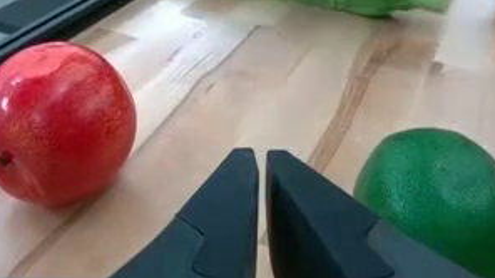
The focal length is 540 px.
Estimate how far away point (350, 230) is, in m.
0.071
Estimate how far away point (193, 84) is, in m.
0.387
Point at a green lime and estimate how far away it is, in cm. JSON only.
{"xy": [440, 200], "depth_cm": 19.9}
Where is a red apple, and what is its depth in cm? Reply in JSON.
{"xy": [54, 124], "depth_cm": 25.0}
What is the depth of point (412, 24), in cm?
46.9
